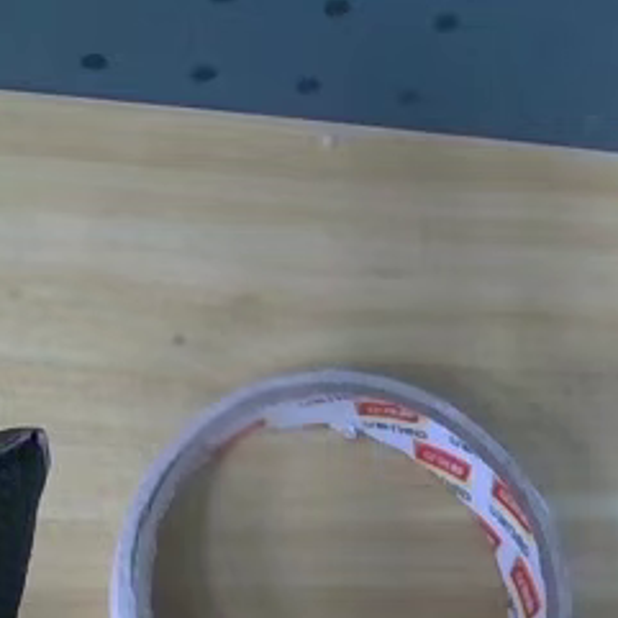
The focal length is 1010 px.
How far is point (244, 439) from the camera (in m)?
0.22
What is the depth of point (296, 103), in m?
0.26
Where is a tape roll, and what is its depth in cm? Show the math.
Location: (401, 416)
Edge pixels: (111, 605), (570, 605)
Size in pixels = 570 - 111 = 459 px
Real size: about 9.3 cm
Depth = focal length * real size / size in pixels = 1010 * 9.3 / 459 = 20.5 cm
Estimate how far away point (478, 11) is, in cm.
23.9
